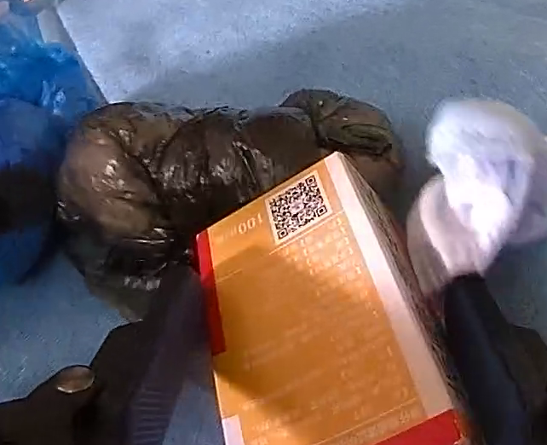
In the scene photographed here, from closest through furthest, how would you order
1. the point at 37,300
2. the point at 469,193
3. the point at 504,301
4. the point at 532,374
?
the point at 532,374, the point at 469,193, the point at 504,301, the point at 37,300

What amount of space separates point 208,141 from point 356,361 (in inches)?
3.35

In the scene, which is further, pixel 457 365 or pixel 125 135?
pixel 125 135

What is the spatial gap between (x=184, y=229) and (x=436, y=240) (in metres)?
0.076

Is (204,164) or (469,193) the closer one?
(469,193)

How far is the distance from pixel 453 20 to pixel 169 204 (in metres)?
0.163

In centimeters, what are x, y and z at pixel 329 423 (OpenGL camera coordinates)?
(0.9, -3.4, -8.3)

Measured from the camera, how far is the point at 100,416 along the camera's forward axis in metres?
0.075

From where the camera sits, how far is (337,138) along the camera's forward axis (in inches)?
6.01

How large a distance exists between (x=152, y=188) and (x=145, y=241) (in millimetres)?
16

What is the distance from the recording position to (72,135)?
0.165m

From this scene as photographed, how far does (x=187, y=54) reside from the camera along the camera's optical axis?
255 millimetres

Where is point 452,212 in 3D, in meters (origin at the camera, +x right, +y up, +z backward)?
(0.036, 0.001, -0.103)

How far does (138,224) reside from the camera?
15.3cm

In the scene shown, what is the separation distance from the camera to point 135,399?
0.077 meters

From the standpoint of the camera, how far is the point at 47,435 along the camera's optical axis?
2.62 inches

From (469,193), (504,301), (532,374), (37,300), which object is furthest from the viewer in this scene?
(37,300)

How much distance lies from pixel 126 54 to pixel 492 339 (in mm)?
245

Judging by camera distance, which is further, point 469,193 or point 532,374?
point 469,193

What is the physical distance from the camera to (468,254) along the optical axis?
0.335 feet

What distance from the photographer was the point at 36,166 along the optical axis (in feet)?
0.539

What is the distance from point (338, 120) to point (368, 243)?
0.204ft

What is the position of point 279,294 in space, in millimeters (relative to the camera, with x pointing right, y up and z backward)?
(1, -15, -105)
